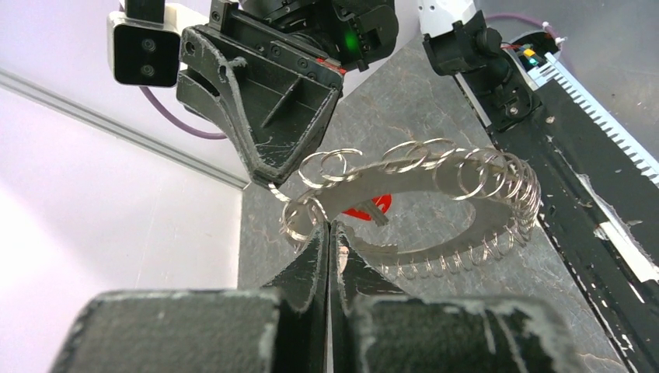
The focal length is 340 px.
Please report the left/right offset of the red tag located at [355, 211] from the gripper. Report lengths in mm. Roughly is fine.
13 millimeters right
